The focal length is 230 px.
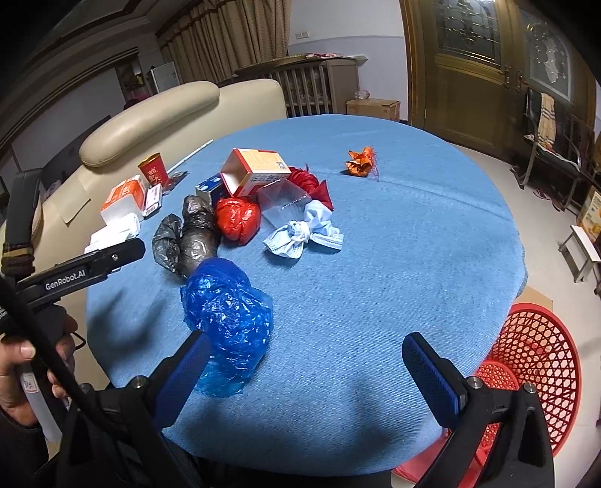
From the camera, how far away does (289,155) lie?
45.0 cm

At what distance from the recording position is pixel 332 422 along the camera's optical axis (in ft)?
0.461

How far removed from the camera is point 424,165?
35.7 centimetres

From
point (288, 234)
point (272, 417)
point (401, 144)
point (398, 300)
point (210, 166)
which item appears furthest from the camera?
point (210, 166)

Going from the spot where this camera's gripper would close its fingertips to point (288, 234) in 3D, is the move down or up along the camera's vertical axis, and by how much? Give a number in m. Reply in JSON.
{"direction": "up", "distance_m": 0.068}

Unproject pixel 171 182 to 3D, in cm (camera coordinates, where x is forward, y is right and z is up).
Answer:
(47.2, -32.2, 20.0)

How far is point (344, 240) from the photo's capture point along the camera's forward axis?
0.260m

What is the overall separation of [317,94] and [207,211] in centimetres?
209.3

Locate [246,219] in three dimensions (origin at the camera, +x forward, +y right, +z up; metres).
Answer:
(0.265, -0.069, 0.053)

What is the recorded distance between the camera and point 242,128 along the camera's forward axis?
2.548ft

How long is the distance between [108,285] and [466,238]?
525 mm

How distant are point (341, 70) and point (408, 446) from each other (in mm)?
2449

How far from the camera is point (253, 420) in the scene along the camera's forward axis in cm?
14.7

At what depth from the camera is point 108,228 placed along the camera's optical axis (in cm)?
33.9

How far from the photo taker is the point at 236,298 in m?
0.157

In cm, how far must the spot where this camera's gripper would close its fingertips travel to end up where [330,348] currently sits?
6.5

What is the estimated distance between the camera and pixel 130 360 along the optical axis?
188mm

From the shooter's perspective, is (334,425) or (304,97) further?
(304,97)

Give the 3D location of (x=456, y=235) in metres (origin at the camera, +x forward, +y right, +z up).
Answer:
(0.239, 0.188, 0.035)

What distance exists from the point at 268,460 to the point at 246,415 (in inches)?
1.66

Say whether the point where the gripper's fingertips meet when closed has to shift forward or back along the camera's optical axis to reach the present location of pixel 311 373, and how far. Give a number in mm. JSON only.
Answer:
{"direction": "forward", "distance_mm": 40}

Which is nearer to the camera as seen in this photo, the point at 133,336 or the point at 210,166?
the point at 133,336

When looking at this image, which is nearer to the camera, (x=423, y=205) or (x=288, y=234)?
(x=288, y=234)

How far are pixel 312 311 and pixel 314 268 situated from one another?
5.1 centimetres

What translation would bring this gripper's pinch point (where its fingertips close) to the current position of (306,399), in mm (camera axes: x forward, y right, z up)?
(26, 1, -67)

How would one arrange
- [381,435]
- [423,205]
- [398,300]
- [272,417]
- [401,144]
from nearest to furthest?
[381,435]
[272,417]
[398,300]
[423,205]
[401,144]

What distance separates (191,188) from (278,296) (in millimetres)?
358
